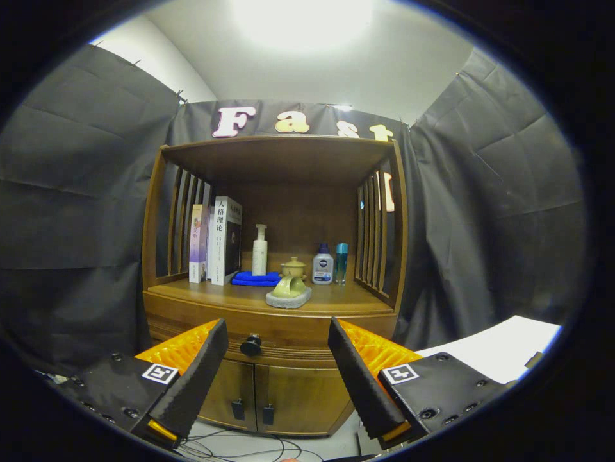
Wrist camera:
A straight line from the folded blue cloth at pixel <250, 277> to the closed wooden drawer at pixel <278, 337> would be 9.5 inches long.
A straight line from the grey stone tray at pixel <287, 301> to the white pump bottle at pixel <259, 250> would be 11.0 inches long.
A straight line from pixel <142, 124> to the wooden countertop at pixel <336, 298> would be 56.3 inches long.
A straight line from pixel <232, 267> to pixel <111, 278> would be 25.8 inches long.
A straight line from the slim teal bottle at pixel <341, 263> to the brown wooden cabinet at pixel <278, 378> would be 16.2 inches long.
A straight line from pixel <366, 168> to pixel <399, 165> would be 6.6 inches long.
